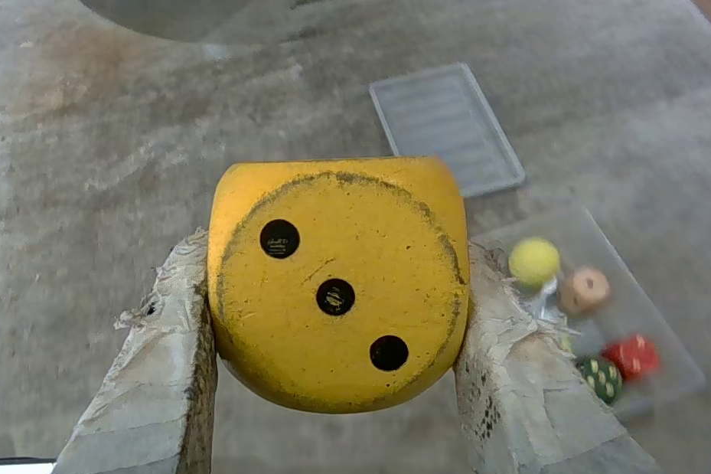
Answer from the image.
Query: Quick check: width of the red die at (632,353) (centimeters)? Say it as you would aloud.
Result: five centimetres
